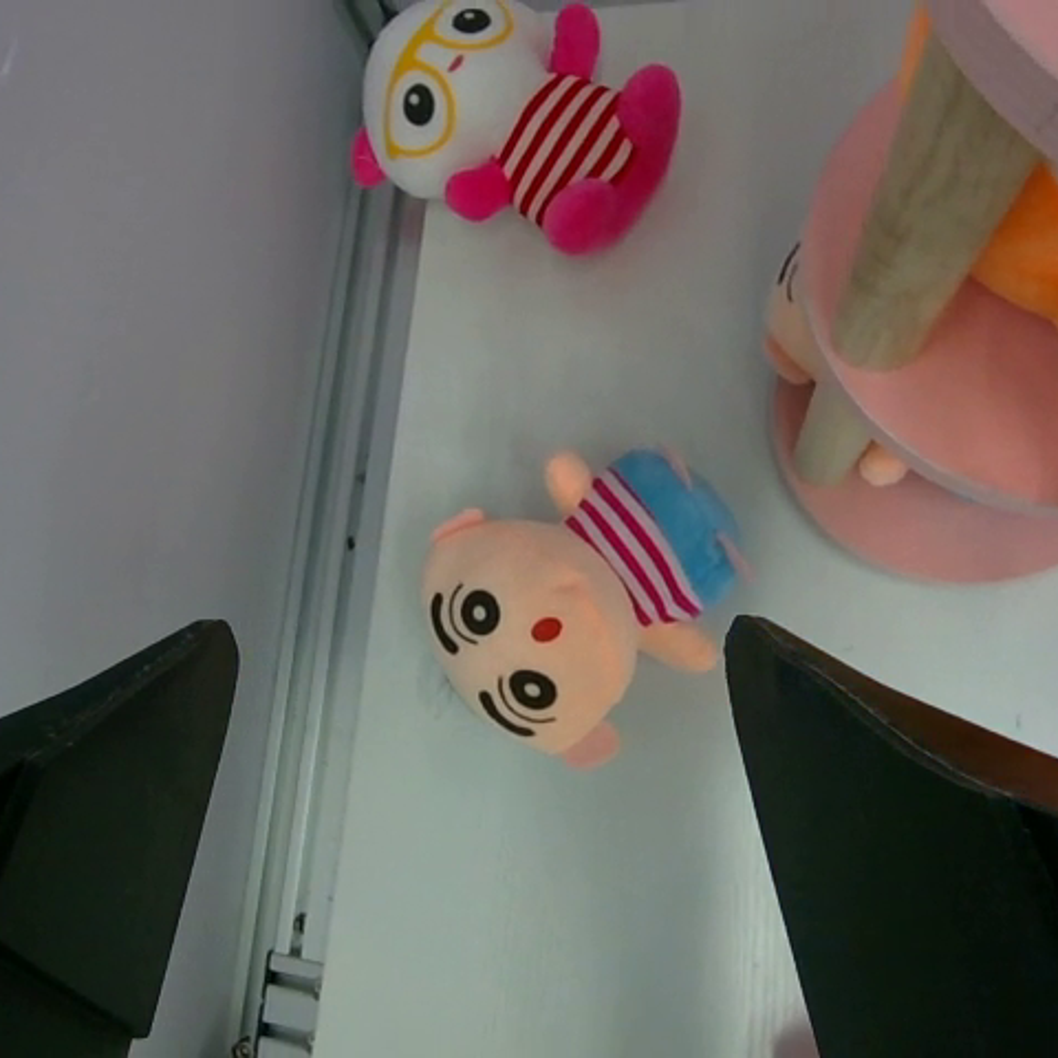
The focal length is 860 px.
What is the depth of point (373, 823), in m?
0.499
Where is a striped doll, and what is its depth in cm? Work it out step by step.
Position in the image: (488, 115)
Edge pixels: (368, 59), (669, 160)
Size in the image = √((669 − 368)² + (160 − 59)²) = 317 px
Real size ≈ 18.8 cm
Depth = focal length × real size ÷ size in the image = 860 × 18.8 ÷ 317 = 51.0 cm
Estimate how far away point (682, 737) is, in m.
0.463
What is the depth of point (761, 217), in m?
0.504
